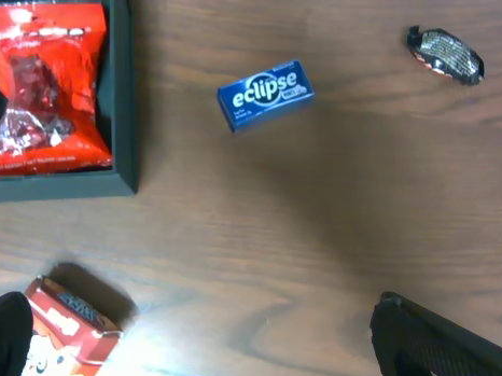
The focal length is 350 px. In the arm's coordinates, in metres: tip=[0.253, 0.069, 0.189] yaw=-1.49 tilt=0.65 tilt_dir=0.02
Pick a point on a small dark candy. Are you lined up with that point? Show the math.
Small dark candy: at (446, 55)
Going straight down, the gripper lands at: (190, 287)
Error right in the picture: about 0.233 m
Error up in the picture: about 0.207 m
Picture right, in the arm's axes = (cos(yaw), sin(yaw)) = (cos(-1.49), sin(-1.49)) = (0.081, -0.997)
Picture up, in the arm's axes = (-sin(yaw), cos(yaw)) = (0.997, 0.081)
Move = error right * picture right + error up * picture up = 0.233 * (0.081, -0.997) + 0.207 * (0.997, 0.081) = (0.225, -0.216) m
Goal = tip + move = (0.253, 0.069) + (0.225, -0.216) = (0.478, -0.147) m
Length of the move = sqrt(0.225^2 + (-0.216)^2) = 0.312 m
Lined up (within 0.02 m)? 0.312 >= 0.02, so no
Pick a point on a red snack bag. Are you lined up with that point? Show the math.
Red snack bag: at (35, 41)
Going straight down, the gripper lands at: (190, 287)
Error right in the picture: about -0.126 m
Error up in the picture: about 0.191 m
Picture right, in the arm's axes = (cos(yaw), sin(yaw)) = (cos(-1.49), sin(-1.49)) = (0.081, -0.997)
Picture up, in the arm's axes = (-sin(yaw), cos(yaw)) = (0.997, 0.081)
Move = error right * picture right + error up * picture up = -0.126 * (0.081, -0.997) + 0.191 * (0.997, 0.081) = (0.180, 0.141) m
Goal = tip + move = (0.253, 0.069) + (0.180, 0.141) = (0.433, 0.210) m
Length of the move = sqrt(0.180^2 + 0.141^2) = 0.229 m
Lined up (within 0.02 m)? 0.229 >= 0.02, so no
